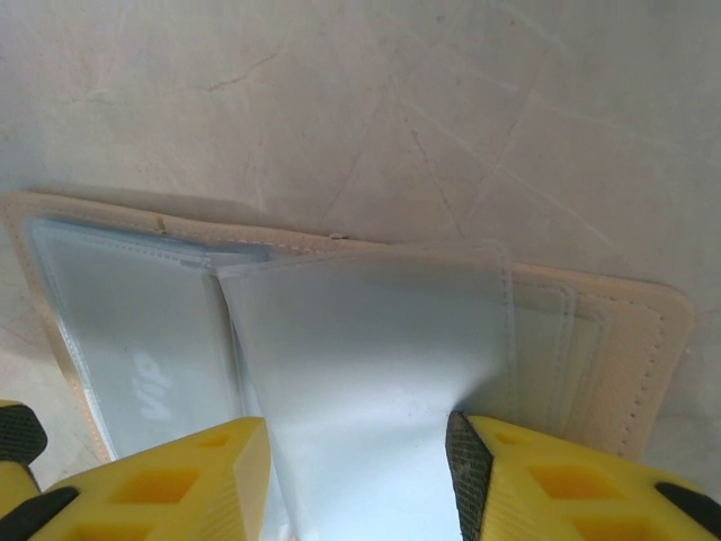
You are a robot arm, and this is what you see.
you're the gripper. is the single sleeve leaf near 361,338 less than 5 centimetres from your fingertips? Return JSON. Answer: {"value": true}
